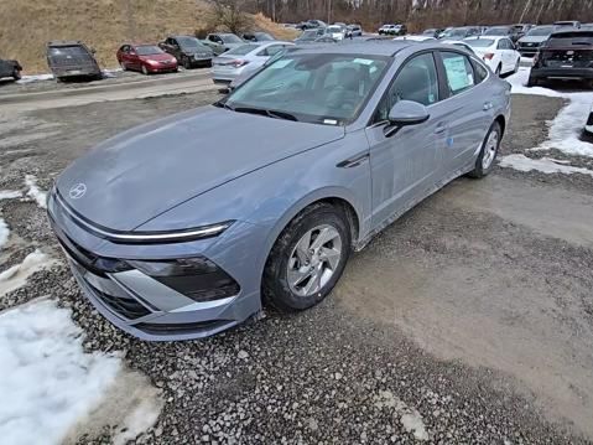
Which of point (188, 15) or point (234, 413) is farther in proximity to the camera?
point (188, 15)

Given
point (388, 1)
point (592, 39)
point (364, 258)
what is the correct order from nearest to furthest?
point (364, 258), point (592, 39), point (388, 1)

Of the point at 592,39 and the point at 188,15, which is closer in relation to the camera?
the point at 592,39

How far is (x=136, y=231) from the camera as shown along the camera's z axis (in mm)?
2069

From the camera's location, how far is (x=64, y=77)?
62.3 feet

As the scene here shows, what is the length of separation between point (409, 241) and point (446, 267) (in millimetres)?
475

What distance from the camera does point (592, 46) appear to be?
10273 millimetres

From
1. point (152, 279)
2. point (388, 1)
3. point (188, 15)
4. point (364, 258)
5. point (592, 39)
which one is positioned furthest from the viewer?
point (388, 1)

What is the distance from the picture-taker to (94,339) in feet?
8.44

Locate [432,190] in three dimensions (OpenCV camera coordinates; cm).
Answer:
(129, -30, 379)

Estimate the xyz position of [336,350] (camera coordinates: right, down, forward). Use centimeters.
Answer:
(24, 75, 242)

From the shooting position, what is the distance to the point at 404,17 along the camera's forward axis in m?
58.0

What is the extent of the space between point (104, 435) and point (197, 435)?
0.42 m

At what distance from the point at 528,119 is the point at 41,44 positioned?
33384mm

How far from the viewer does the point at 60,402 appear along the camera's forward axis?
2165 mm

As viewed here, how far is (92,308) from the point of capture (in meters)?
2.83

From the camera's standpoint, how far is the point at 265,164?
2368 millimetres

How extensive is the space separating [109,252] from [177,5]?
1650 inches

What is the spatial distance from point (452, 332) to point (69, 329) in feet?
7.69

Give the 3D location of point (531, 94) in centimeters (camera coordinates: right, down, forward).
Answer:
(633, -343, 1057)

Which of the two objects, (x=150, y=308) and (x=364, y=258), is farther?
(x=364, y=258)

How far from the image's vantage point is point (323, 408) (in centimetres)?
208

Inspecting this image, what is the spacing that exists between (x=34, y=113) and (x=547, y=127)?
1175 centimetres
